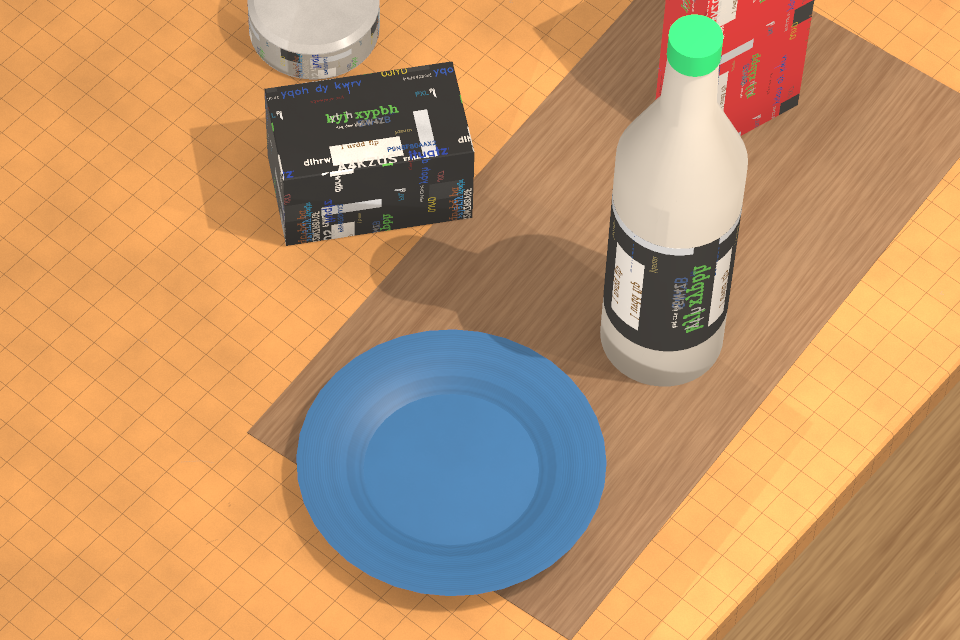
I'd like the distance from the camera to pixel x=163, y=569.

2.13 meters, roughly.

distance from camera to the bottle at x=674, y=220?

It's about 2.06 meters away.

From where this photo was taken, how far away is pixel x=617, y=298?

It's about 2.15 meters away.

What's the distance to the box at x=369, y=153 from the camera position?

Close to 2.21 meters.

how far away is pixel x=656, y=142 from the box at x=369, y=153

About 0.24 meters, straight-line.

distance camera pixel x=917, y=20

The camera is 2.36 meters from pixel x=917, y=20.

